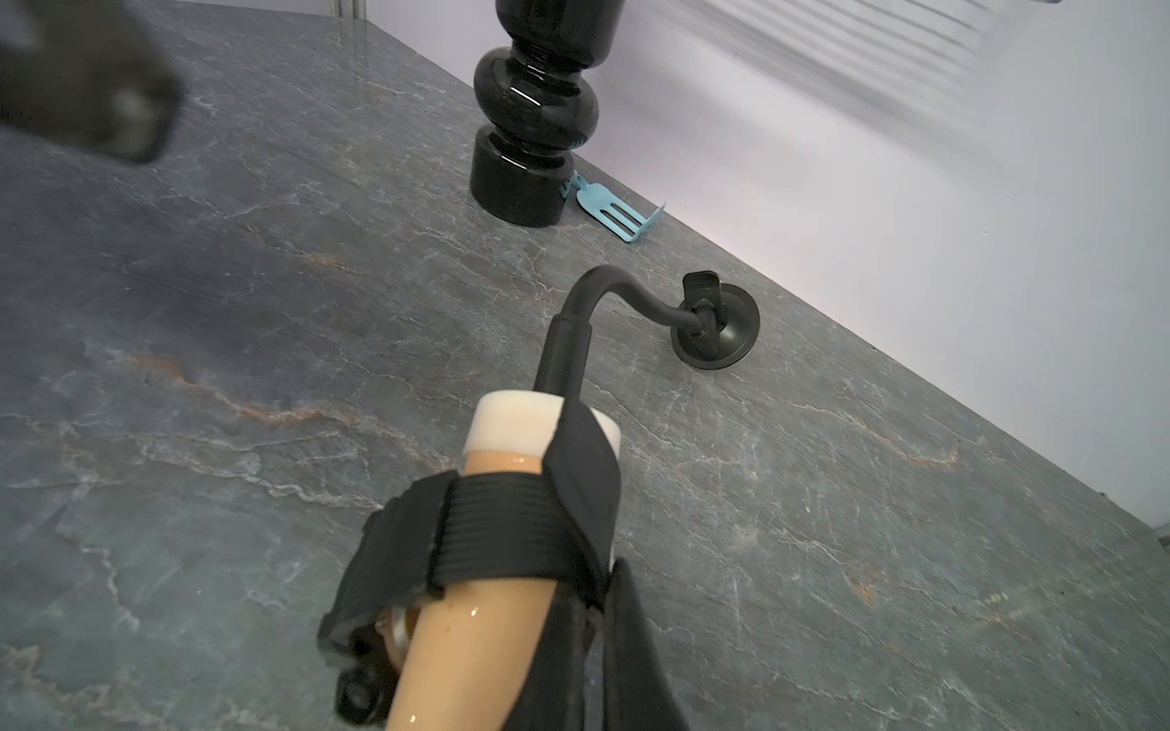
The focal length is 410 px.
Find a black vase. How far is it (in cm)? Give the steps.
Position in the image: (538, 102)
Edge pixels: (474, 91), (597, 118)
Size in the image = sqrt((597 - 474)**2 + (118 - 91)**2) = 126 px
Real size ~ 10.2 cm
Depth = focal length * real size / size in the image = 410 * 10.2 / 126 = 33.2 cm
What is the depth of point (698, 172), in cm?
49.5
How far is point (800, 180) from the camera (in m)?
0.45
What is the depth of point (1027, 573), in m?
0.30
